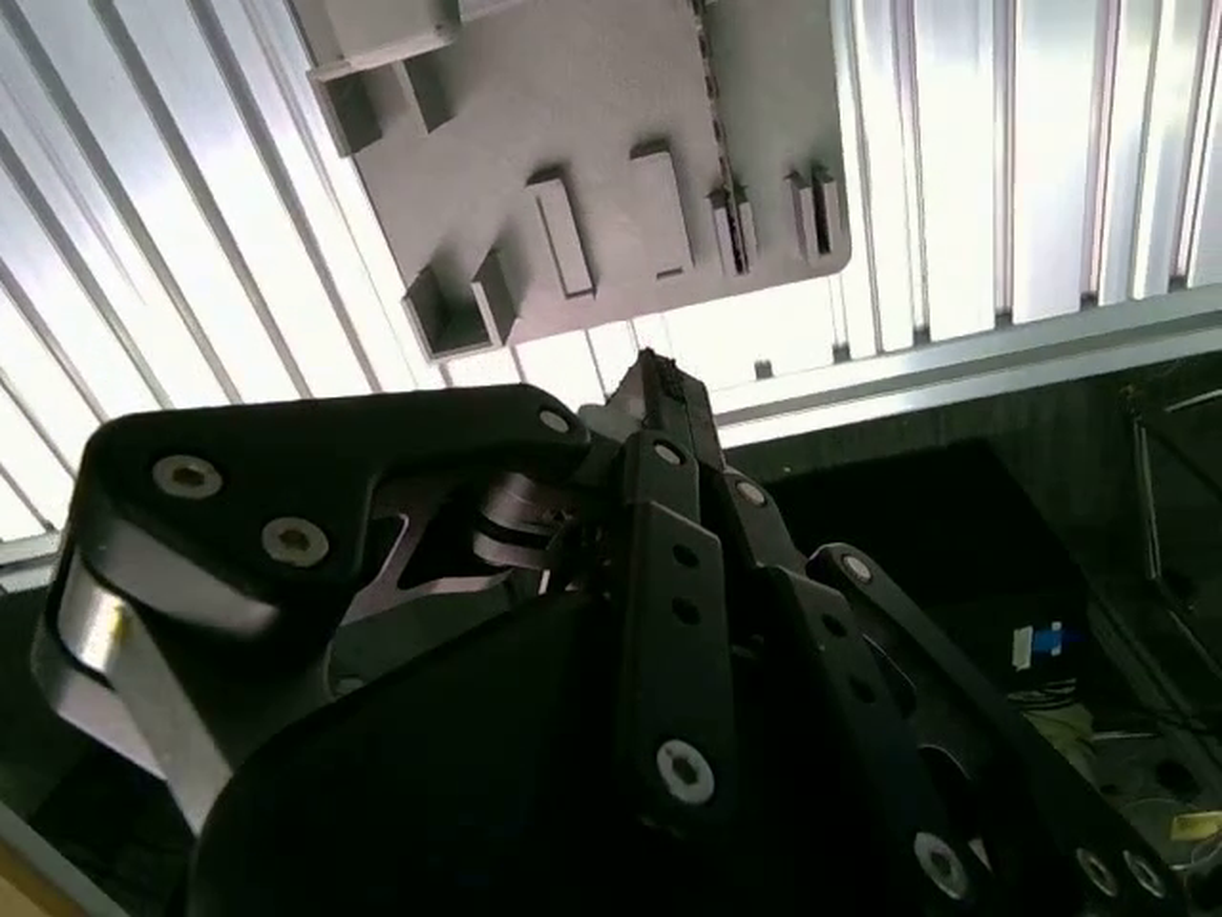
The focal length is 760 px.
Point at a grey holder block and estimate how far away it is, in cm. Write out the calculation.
Pixel: (548, 190)
Opposite edges: (543, 172), (582, 296)
Span in pixels = √((582 − 543)² + (296 − 172)²) = 130 px
Real span ≈ 5.7 cm
Distance from the camera = focal length × real span ÷ span in pixels = 760 × 5.7 ÷ 130 = 33.3 cm
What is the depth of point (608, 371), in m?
0.394
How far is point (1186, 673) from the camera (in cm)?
135.0
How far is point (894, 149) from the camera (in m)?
0.329
